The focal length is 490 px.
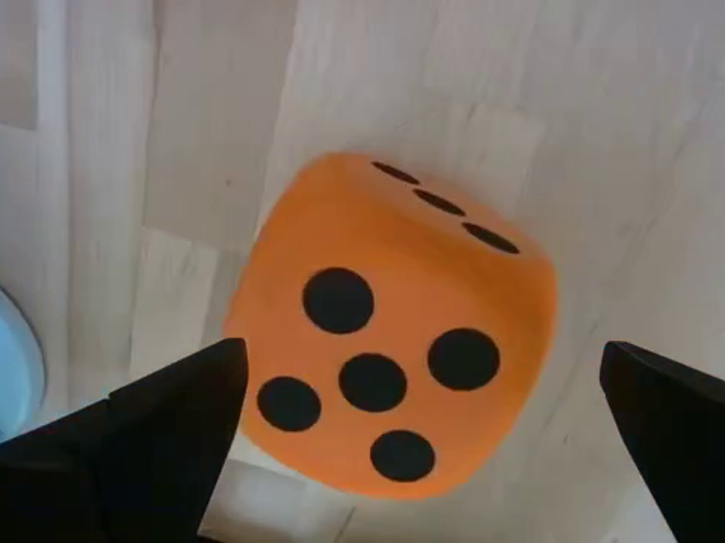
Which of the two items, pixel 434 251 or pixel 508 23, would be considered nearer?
pixel 434 251

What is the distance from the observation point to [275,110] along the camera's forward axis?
6.55 inches

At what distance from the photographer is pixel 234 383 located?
10.0 centimetres

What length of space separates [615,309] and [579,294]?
0.015 metres

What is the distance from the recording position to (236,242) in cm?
18.5

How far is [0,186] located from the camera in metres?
0.188

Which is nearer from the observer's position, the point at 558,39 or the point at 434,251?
the point at 434,251

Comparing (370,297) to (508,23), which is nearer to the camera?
(370,297)

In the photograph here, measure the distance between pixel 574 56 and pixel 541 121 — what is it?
21 millimetres

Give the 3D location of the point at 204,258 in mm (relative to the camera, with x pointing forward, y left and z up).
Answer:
(188, 60, 5)

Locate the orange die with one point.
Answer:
(393,362)

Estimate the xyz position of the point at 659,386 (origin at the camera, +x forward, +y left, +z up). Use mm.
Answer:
(86, -53, -21)

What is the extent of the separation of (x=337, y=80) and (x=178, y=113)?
5.7 centimetres

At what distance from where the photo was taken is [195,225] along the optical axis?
0.604 feet

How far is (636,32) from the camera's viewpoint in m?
0.145

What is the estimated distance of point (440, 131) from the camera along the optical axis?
0.162 meters

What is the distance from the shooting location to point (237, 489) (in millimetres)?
228

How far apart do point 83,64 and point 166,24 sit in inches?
1.33
